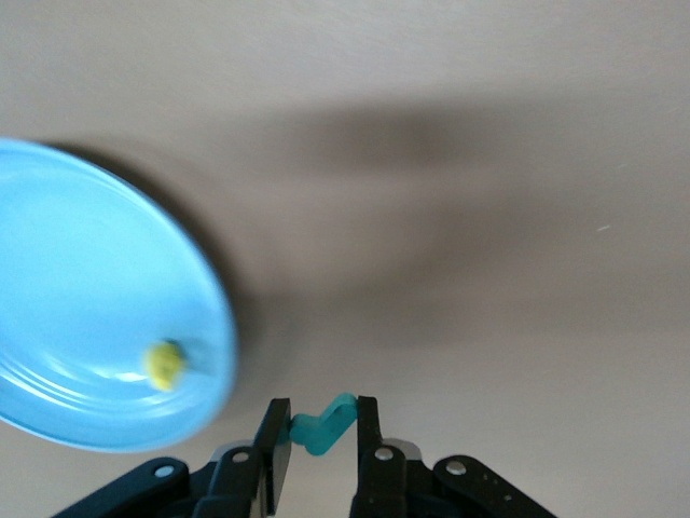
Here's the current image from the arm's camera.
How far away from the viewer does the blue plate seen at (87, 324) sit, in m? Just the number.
0.252
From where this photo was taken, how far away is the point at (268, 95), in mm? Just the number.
192
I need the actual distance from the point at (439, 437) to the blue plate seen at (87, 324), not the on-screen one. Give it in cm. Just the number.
23.4
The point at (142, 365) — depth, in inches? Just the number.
10.3
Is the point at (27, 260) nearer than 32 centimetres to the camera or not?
yes
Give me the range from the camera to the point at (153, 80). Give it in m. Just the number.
0.193
